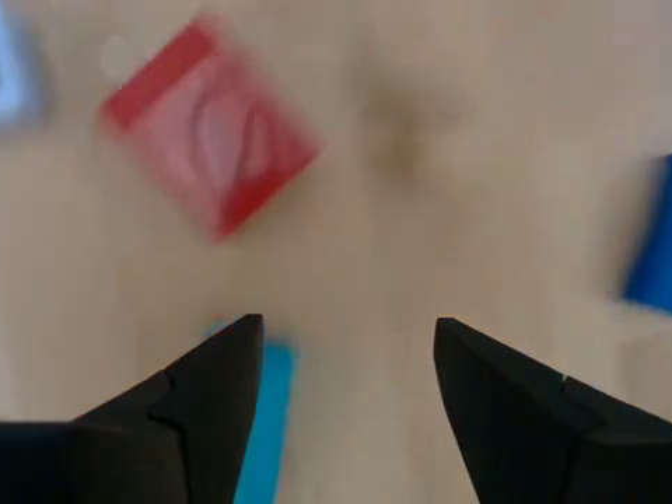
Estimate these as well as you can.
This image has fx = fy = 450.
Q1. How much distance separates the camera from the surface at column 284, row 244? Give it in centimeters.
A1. 17 centimeters

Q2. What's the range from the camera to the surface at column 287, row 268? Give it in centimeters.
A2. 17 centimeters

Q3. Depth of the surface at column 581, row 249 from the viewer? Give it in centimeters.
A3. 19 centimeters

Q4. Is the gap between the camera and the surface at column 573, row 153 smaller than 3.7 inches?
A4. no

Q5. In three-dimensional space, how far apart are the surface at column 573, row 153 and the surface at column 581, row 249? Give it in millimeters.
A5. 39 millimeters

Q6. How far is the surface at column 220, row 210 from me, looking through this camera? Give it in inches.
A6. 5 inches

